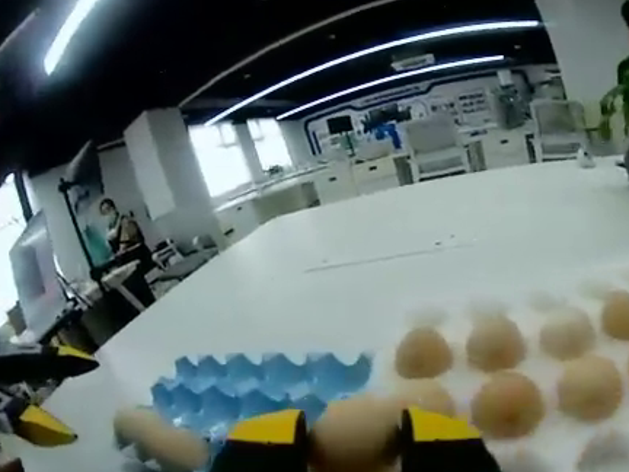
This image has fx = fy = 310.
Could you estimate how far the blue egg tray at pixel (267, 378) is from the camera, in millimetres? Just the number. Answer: 247
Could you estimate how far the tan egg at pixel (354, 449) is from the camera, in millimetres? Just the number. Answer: 85
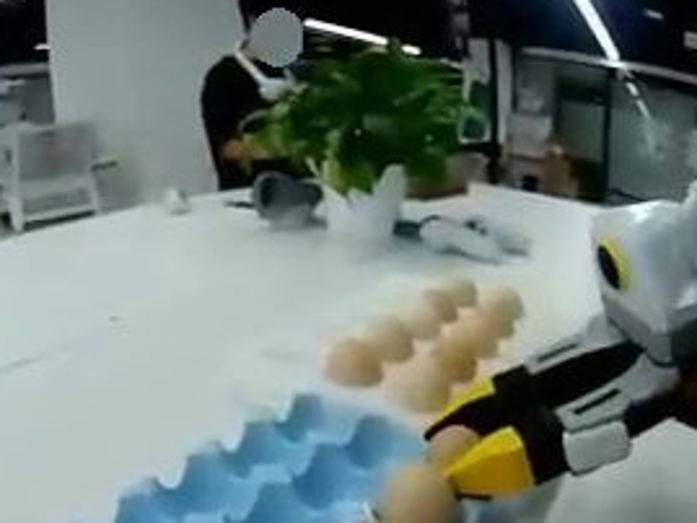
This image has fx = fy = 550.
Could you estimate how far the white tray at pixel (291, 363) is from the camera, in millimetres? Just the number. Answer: 393
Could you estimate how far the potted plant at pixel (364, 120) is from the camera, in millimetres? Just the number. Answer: 838
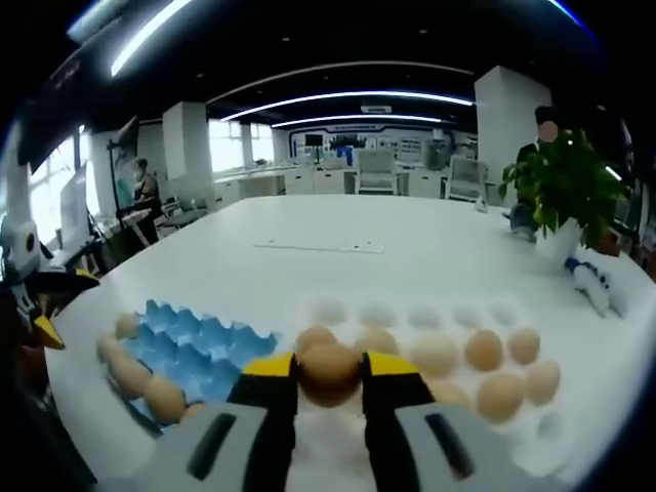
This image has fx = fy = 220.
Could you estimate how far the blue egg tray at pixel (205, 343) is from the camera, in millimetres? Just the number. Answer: 189
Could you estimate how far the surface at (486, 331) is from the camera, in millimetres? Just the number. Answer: 147
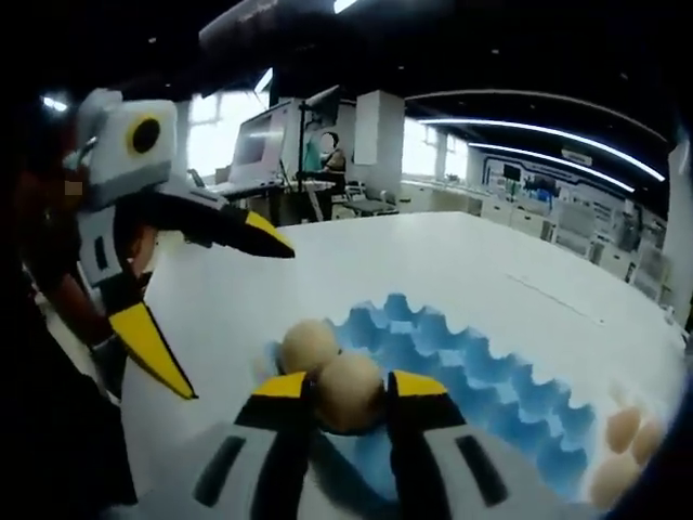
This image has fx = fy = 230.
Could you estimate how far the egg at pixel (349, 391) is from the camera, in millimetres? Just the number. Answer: 105
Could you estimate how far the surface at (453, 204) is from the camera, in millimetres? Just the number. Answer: 3122
